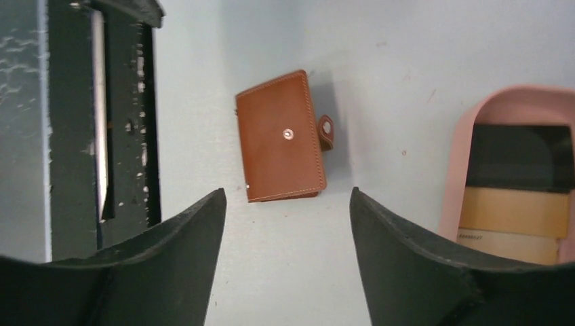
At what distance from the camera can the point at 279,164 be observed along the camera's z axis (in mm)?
257

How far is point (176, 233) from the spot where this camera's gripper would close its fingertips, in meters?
0.069

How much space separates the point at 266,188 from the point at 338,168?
2.77 inches

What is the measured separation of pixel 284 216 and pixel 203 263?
177 millimetres

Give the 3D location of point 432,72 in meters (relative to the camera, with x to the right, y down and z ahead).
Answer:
(0.132, -0.084, 0.268)

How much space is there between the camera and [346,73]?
281mm

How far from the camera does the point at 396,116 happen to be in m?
0.271

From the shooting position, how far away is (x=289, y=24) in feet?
0.959

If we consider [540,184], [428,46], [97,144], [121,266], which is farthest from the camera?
[97,144]

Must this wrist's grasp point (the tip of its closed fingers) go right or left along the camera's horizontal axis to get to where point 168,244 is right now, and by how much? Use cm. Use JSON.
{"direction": "left", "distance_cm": 3.2}

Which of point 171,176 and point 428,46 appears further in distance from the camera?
point 171,176

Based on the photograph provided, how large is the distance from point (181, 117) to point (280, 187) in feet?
0.450

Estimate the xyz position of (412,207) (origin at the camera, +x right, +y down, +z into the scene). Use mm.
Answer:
(112, 40, 265)

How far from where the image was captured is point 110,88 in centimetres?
32.2

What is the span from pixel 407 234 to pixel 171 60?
307 mm

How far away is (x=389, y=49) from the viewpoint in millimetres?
275

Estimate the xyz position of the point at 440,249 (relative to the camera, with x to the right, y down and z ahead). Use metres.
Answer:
(0.039, 0.023, 0.076)

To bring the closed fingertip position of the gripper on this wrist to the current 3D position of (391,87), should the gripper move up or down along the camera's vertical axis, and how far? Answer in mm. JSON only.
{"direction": "up", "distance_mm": 87}

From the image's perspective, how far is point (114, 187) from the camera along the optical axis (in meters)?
0.315

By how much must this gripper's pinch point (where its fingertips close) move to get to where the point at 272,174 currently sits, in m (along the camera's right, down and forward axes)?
(-0.014, -0.007, 0.110)

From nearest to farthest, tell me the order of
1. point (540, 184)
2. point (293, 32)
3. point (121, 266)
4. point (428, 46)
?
1. point (121, 266)
2. point (540, 184)
3. point (428, 46)
4. point (293, 32)

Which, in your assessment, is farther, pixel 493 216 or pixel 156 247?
pixel 493 216

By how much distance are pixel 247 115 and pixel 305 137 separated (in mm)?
63

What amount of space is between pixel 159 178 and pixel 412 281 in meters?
0.292

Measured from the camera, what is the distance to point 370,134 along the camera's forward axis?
274 millimetres

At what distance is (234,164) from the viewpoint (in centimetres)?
29.5

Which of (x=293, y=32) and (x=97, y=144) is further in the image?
(x=97, y=144)
